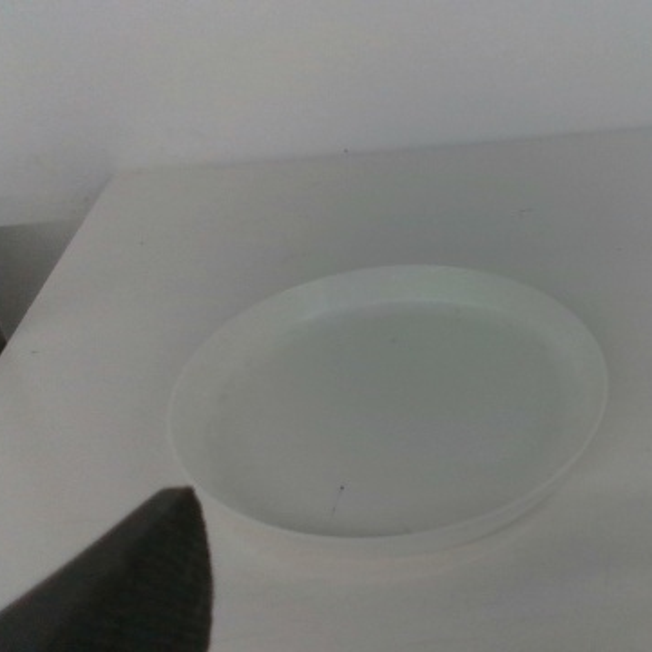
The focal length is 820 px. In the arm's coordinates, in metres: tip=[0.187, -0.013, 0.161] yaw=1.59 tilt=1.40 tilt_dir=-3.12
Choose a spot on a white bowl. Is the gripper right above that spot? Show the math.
White bowl: pixel (386, 406)
Going straight down, the gripper lands: below the image
Error right in the image ≈ -0.032 m
Error up in the image ≈ 0.207 m
Image right, in the arm's axes = (cos(yaw), sin(yaw)) = (cos(1.59), sin(1.59)) = (-0.019, 1.000)
Image up, in the arm's axes = (-sin(yaw), cos(yaw)) = (-1.000, -0.019)
Move = error right × image right + error up × image up = -0.032 × (-0.019, 1.000) + 0.207 × (-1.000, -0.019) = (-0.206, -0.036) m
Goal = tip + move = (0.187, -0.013) + (-0.206, -0.036) = (-0.019, -0.049) m
Length of the move = √((-0.206)² + (-0.036)²) = 0.209 m
Lined up (within 0.02 m)? 0.209 ≥ 0.02, so no
